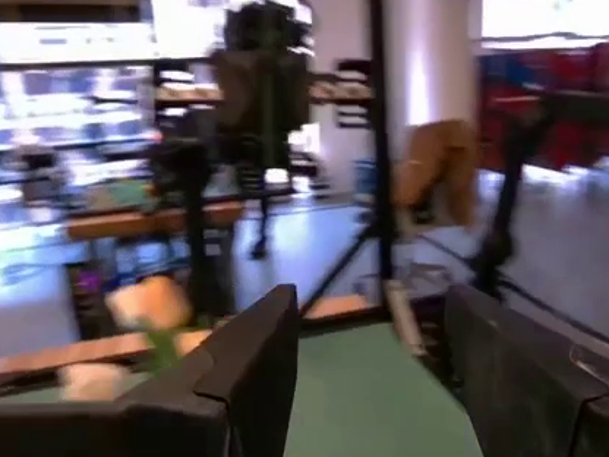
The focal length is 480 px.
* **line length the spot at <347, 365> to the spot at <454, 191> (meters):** 2.15
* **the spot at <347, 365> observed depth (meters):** 0.84
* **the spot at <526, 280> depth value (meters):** 3.16
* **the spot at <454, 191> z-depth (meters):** 2.78
